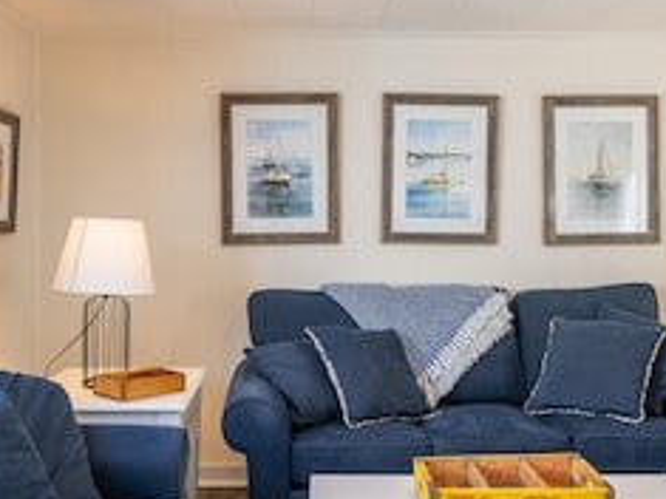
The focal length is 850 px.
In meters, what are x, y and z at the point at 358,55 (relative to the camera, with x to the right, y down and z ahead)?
(0.13, -0.96, 4.19)

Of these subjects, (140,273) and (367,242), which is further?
(367,242)

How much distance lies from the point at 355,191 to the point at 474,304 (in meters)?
0.83

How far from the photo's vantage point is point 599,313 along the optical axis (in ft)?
12.6

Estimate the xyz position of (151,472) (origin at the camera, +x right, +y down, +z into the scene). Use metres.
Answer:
(-0.53, 0.64, 2.50)

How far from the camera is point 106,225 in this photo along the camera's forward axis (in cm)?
319

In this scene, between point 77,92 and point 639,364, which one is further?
point 77,92

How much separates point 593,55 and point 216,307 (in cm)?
226

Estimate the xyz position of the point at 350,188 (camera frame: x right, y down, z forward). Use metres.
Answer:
(0.08, -0.30, 4.20)

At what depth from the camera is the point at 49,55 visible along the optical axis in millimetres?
4168

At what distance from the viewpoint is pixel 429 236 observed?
4.22m

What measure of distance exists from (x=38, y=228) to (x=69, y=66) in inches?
31.7

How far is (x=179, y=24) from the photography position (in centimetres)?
402

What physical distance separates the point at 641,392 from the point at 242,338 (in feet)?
6.09

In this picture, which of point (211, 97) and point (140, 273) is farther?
point (211, 97)

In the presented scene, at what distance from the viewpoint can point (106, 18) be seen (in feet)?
12.9

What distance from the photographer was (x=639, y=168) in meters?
4.25

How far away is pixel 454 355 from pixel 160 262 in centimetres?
151

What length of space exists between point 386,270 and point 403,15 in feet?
4.03

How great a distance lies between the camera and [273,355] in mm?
3467

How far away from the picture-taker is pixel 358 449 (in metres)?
3.20
